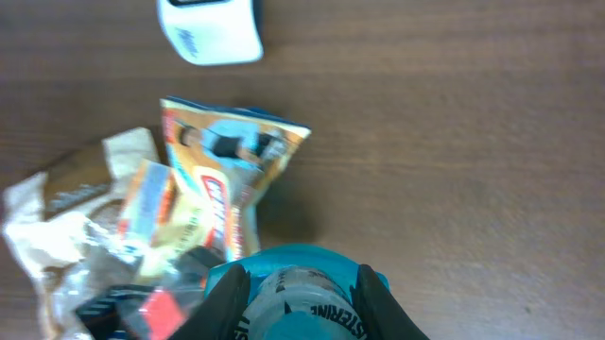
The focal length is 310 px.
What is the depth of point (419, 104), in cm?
29.2
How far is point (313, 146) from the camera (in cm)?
30.0
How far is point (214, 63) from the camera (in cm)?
33.4
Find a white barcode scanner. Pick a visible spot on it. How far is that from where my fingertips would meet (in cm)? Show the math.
Where the fingertips would meet: pixel (299, 282), depth ≈ 9.5 cm
White barcode scanner: pixel (209, 26), depth ≈ 28.6 cm
Ahead = object depth - fingertip depth = 28.6 - 9.5 = 19.1 cm
Right of the fingertips ≈ -8.5 cm
Down from the fingertips ≈ -16.9 cm
Straight-line distance = √(ahead² + right² + down²) = √(19.1² + (-8.5)² + (-16.9)²) = 26.9 cm
